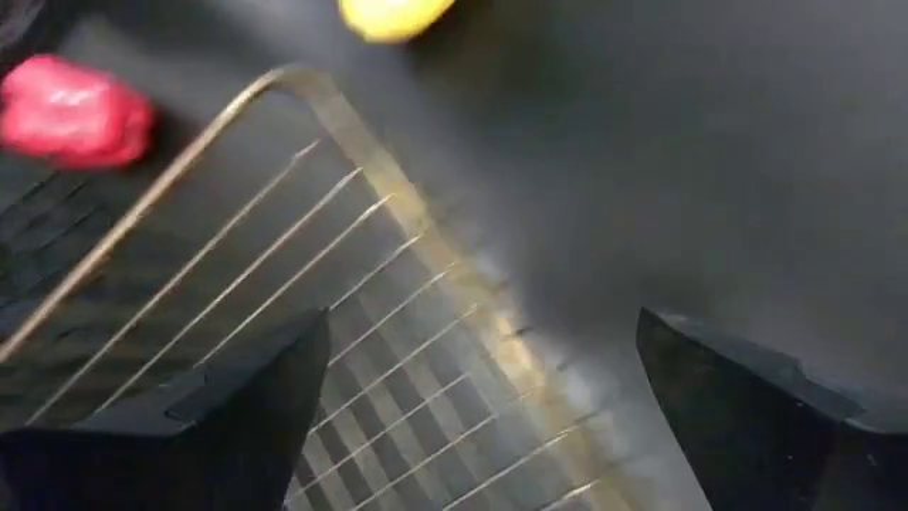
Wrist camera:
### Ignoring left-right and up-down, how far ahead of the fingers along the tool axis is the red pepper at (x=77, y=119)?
0.207 meters

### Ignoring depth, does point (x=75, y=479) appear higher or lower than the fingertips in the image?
lower

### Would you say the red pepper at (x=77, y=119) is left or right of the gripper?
left

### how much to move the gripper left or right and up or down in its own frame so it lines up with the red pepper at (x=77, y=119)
left: 0.250 meters / up: 0.034 meters

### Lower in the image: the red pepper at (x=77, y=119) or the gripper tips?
the gripper tips

